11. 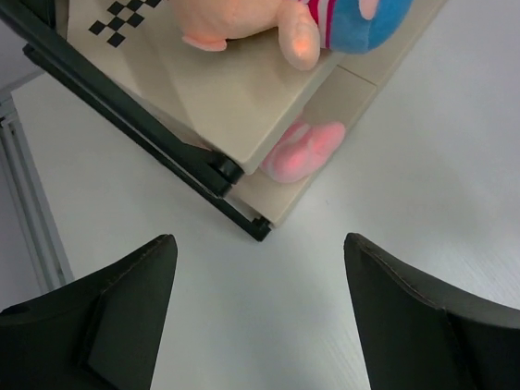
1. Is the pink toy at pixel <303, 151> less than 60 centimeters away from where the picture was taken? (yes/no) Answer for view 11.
Yes
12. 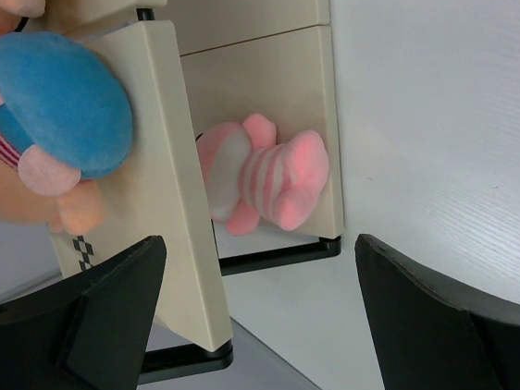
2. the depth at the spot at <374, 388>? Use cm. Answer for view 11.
Estimated at 11.0 centimeters.
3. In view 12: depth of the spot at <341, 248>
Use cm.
The camera is 43.8 centimeters from the spot at <341, 248>.
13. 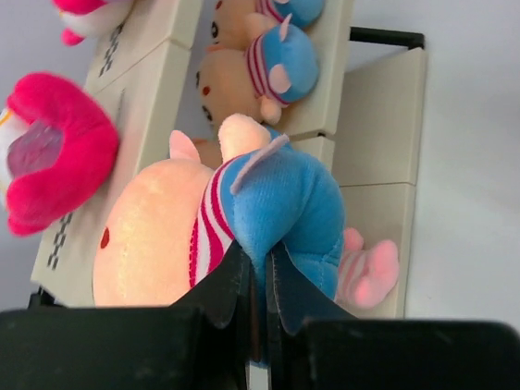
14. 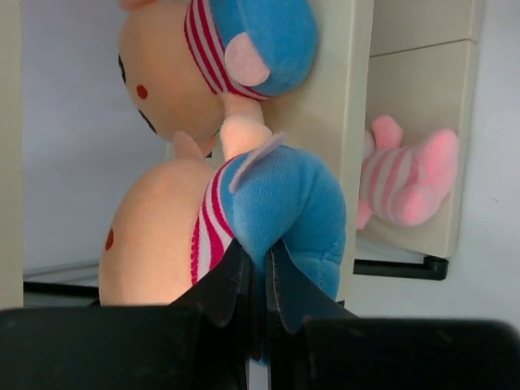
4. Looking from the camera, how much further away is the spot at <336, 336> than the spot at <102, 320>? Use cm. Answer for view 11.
Just about 34.2 centimeters.
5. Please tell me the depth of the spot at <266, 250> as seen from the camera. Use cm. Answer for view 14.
That's 11.9 centimeters.
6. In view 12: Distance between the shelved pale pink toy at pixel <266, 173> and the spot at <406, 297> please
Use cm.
27.7 centimeters or so.
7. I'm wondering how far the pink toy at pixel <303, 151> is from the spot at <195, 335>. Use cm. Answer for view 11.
Approximately 26.5 centimeters.
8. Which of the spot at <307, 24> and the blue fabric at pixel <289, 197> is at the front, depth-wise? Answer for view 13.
The blue fabric at pixel <289, 197> is nearer the lens.
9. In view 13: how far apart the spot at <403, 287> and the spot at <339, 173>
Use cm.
My estimate is 22.0 centimeters.
